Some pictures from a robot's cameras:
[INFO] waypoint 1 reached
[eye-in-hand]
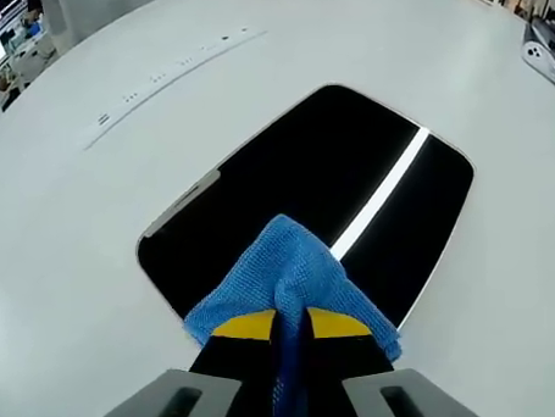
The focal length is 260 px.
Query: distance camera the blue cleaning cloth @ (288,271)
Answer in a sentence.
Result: Looking through the camera, the blue cleaning cloth @ (288,271) is about 0.121 m away.
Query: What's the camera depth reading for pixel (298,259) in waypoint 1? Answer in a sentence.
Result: Pixel (298,259) in waypoint 1 lies at roughly 0.123 m from the camera.
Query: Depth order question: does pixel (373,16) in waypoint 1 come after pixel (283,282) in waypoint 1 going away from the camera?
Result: Yes
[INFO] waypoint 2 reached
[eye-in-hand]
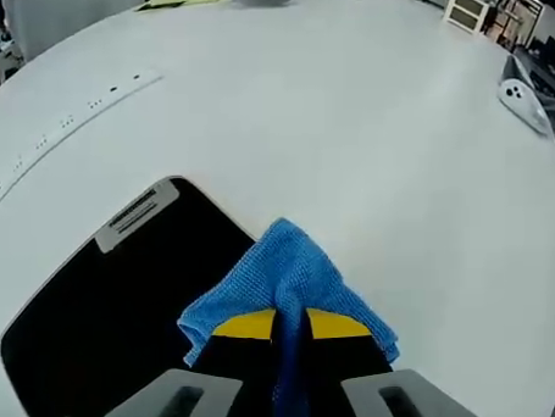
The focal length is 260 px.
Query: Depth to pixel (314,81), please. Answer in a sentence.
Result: Relative to the camera, pixel (314,81) sits at a depth of 0.265 m.
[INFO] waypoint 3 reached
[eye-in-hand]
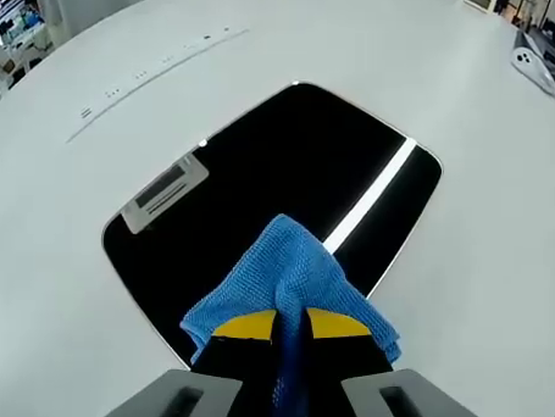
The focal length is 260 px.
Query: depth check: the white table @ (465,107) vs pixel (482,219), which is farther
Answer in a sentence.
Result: Given the white table @ (465,107) and pixel (482,219), the farther one from the lens is the white table @ (465,107).
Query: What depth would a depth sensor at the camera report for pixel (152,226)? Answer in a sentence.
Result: Along the camera's viewing axis, pixel (152,226) is 0.164 m out.
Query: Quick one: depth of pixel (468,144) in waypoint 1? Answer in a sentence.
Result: The distance from the camera to pixel (468,144) in waypoint 1 is 0.190 m.
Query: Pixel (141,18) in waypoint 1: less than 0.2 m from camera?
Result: No
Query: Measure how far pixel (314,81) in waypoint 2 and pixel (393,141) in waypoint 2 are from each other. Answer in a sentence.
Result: The Euclidean distance from pixel (314,81) in waypoint 2 to pixel (393,141) in waypoint 2 measures 0.113 m.
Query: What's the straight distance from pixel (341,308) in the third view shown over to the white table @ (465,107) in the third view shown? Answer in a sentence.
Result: The Euclidean distance from pixel (341,308) in the third view shown to the white table @ (465,107) in the third view shown measures 0.284 m.
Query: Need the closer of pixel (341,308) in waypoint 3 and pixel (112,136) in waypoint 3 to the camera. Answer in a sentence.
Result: Measured from the camera, the closer of pixel (341,308) in waypoint 3 and pixel (112,136) in waypoint 3 is pixel (341,308) in waypoint 3.
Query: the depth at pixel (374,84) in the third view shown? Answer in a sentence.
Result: The z-distance from the camera to pixel (374,84) in the third view shown is 0.242 m.
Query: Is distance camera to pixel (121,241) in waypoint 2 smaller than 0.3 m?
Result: Yes
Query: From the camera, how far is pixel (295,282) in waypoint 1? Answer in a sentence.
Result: The distance between the lens and pixel (295,282) in waypoint 1 is 0.117 m.
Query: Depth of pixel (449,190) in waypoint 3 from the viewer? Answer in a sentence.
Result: Seen from the camera, pixel (449,190) in waypoint 3 lies at a depth of 0.177 m.
